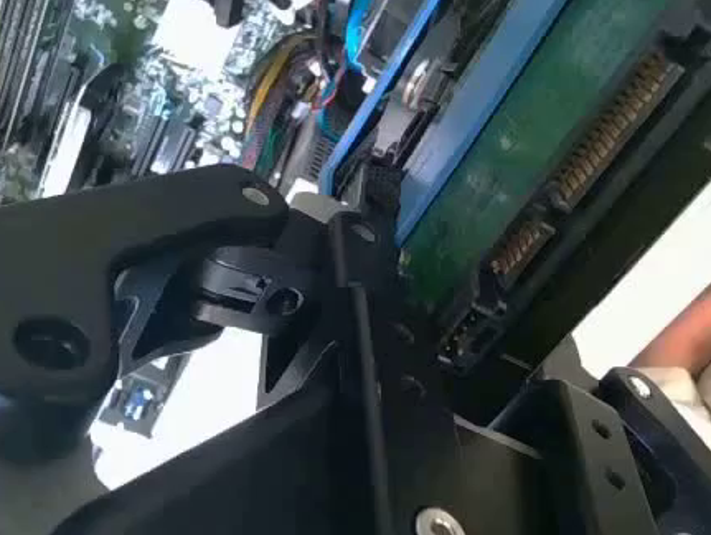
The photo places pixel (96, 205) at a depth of 9 cm.
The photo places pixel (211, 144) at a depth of 46 cm.
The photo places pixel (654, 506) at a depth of 10 cm.
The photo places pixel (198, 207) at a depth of 10 cm.
